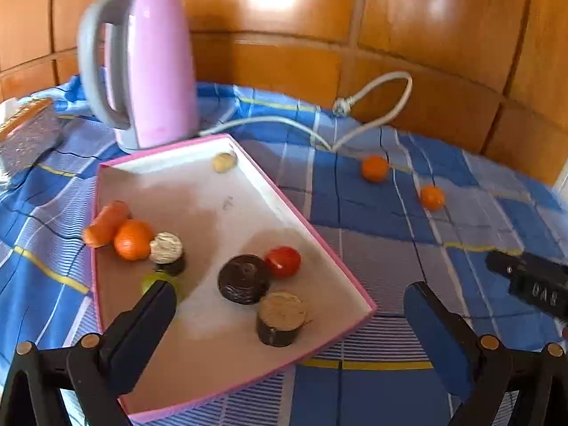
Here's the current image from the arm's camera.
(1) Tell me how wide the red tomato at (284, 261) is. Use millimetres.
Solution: Something like 29 millimetres.
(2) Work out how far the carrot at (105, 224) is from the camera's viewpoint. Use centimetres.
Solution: 19.9 centimetres.
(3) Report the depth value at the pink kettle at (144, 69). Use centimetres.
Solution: Depth: 28.5 centimetres.
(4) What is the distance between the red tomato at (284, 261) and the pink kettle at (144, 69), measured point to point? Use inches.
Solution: Somewhere around 11.5 inches.
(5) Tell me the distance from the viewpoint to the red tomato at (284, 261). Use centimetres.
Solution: It's about 21.7 centimetres away.
